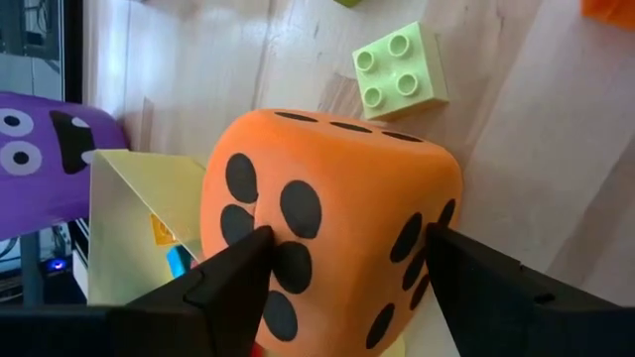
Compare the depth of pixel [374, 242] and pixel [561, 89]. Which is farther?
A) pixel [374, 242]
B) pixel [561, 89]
B) pixel [561, 89]

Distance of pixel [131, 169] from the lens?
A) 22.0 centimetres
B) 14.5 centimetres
A) 22.0 centimetres

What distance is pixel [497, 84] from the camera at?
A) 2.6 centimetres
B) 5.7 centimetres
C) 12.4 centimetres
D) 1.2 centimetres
C) 12.4 centimetres

